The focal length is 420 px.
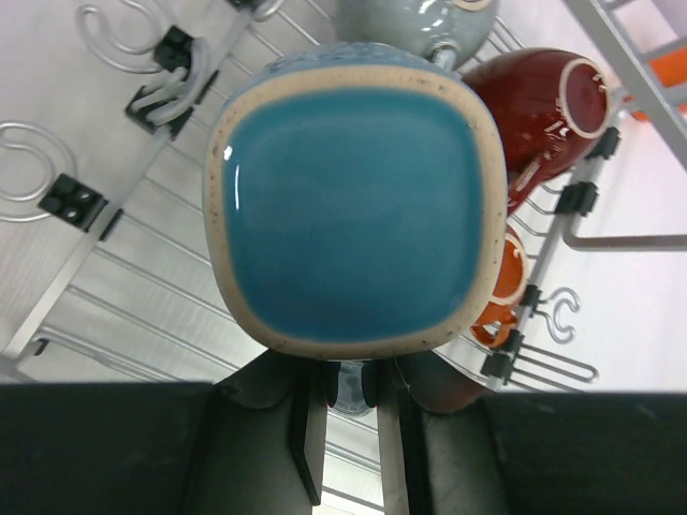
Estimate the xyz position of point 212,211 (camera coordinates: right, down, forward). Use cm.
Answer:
(-2.5, -0.9, 7.7)

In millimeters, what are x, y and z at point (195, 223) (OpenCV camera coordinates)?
(-106, -24, 291)

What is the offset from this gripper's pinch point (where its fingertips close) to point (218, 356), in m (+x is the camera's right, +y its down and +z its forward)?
(-0.094, 0.051, 0.149)

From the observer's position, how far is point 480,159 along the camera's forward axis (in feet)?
0.25

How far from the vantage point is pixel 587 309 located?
0.48 meters

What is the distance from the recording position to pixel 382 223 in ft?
0.26

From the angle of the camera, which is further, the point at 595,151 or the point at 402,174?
the point at 595,151

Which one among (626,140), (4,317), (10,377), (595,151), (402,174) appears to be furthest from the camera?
(626,140)

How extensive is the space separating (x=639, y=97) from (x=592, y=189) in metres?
0.18

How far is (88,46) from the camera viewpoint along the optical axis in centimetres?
26.2

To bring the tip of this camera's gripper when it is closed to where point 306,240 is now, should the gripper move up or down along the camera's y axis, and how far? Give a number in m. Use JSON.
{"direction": "up", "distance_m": 0.022}

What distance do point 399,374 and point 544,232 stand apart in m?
0.42

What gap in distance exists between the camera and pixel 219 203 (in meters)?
0.08

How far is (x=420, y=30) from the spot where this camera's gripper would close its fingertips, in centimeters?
17.5

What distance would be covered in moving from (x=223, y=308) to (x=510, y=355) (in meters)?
0.23

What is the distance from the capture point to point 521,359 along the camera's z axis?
436 mm

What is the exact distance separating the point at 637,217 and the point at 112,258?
584 mm

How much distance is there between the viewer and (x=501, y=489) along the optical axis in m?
0.03

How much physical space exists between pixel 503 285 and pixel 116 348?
0.851ft

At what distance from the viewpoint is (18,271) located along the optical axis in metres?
0.25

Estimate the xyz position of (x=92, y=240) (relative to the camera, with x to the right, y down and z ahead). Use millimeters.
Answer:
(-126, -9, 204)

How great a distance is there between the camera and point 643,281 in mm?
535

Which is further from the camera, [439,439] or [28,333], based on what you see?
[28,333]

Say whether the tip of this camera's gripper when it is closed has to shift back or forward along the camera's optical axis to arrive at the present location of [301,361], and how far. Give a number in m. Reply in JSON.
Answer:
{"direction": "back", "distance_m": 0.058}

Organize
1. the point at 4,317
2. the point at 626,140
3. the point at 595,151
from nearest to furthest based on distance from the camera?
the point at 4,317 → the point at 595,151 → the point at 626,140

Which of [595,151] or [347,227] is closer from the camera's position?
[347,227]
